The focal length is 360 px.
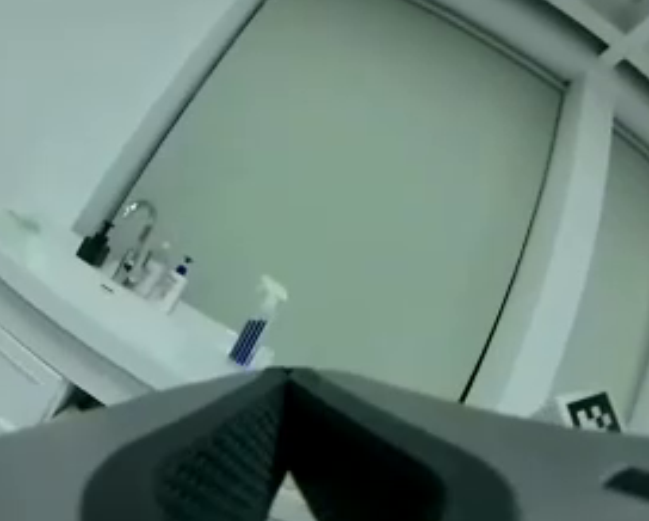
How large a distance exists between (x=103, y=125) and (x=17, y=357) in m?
0.85

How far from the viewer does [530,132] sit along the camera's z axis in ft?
5.04

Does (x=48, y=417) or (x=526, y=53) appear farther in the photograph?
(x=526, y=53)

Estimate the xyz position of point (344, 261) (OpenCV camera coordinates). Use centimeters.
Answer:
(7.5, 0.6, 134.5)

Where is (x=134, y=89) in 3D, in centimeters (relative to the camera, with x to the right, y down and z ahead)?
(-67.3, -59.3, 107.9)

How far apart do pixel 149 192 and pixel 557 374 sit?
6.035ft

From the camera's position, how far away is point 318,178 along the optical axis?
1.35m

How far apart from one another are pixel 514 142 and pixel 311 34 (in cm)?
104.4

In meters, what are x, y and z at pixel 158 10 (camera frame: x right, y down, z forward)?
(-0.650, -0.974, 1.119)

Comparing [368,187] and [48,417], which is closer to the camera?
[48,417]

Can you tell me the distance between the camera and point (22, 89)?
100.5cm

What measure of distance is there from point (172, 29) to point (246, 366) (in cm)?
122.3

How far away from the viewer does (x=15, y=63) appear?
1.00 m

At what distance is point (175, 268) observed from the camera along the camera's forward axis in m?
1.00

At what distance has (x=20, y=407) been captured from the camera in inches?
21.60

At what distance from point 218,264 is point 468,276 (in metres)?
0.97

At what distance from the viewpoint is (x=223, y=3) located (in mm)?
1161

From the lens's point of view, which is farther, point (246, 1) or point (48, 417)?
point (246, 1)

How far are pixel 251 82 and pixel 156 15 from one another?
479 millimetres

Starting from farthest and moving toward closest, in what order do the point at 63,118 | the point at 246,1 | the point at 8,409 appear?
1. the point at 246,1
2. the point at 63,118
3. the point at 8,409

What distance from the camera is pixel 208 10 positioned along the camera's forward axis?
3.771ft

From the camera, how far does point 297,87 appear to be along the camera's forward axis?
1.36 meters

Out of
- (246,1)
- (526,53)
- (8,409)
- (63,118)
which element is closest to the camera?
(8,409)
